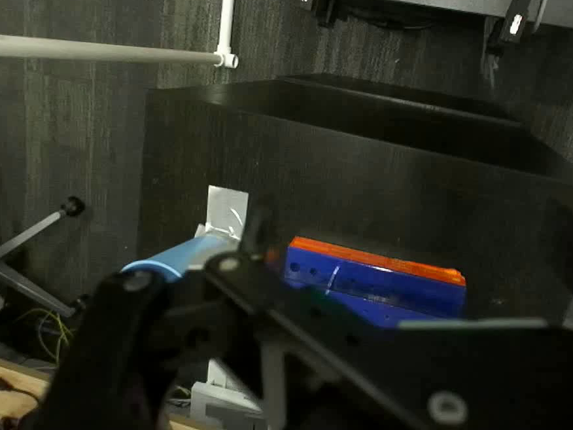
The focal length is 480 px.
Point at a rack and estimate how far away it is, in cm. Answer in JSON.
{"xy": [370, 286], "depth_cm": 49.9}
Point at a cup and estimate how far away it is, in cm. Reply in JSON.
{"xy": [178, 254], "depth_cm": 46.6}
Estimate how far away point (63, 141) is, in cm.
166.2
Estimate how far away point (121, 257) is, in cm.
174.1
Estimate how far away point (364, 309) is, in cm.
45.9
